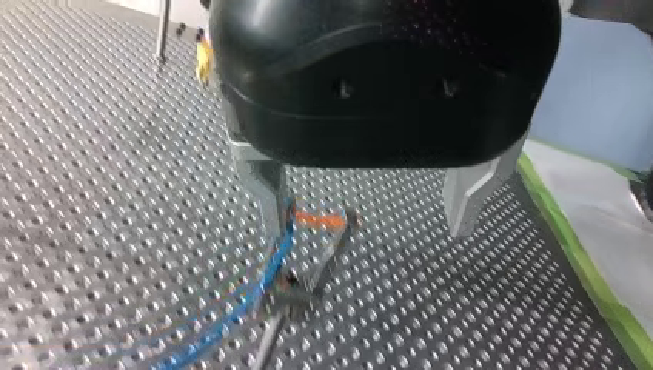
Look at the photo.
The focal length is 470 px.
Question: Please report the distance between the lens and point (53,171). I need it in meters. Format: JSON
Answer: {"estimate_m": 0.406}

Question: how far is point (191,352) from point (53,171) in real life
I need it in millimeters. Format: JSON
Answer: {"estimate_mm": 213}

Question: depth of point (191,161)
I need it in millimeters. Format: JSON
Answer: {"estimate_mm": 486}

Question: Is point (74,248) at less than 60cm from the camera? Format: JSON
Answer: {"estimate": true}

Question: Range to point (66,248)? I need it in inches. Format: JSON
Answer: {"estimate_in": 13.7}

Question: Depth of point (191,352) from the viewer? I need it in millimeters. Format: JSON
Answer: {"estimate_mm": 317}

